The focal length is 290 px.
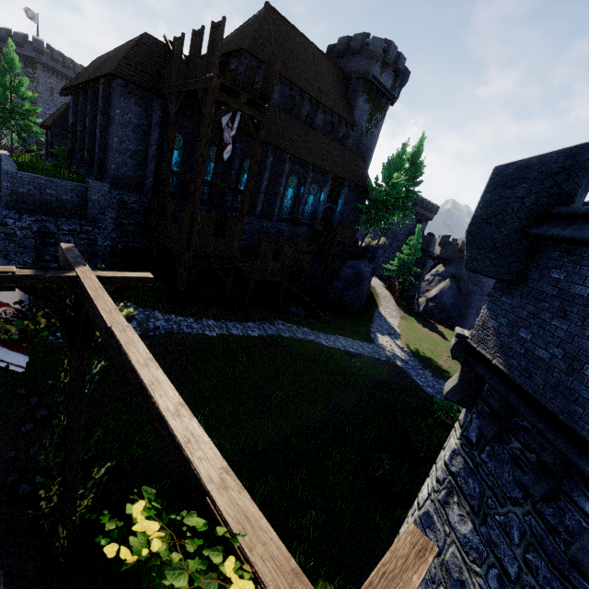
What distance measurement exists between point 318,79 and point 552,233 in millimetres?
32378

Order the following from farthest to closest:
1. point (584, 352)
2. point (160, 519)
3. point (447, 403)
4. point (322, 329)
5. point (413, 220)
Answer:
1. point (413, 220)
2. point (322, 329)
3. point (447, 403)
4. point (584, 352)
5. point (160, 519)

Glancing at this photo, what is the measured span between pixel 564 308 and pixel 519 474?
2621 mm

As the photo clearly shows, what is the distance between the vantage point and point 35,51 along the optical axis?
47.4 m

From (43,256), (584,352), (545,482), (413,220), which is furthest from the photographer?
(413,220)

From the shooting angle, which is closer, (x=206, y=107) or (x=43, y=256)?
(x=206, y=107)

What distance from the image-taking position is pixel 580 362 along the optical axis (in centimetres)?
361

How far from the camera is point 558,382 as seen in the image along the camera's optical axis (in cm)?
380

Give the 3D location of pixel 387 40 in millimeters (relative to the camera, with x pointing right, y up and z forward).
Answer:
(10066, 27321, 31734)

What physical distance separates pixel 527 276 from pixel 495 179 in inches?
67.7

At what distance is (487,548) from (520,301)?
13.1 feet

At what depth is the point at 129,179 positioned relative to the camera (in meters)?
18.5

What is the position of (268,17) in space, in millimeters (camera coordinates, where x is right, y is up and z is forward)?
(-2245, 23746, 25203)

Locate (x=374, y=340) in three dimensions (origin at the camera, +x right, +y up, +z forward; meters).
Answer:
(7.54, -4.40, 27.91)

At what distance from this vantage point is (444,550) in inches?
219

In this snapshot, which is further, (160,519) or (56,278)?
(56,278)

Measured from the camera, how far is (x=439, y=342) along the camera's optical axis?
1286 inches

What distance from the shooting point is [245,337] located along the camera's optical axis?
16.5 metres

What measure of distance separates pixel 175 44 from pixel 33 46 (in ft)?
178

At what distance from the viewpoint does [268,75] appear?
1520 cm

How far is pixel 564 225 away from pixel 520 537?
4503 mm

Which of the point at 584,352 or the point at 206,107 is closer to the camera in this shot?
the point at 584,352

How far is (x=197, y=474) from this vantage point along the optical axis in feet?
7.55
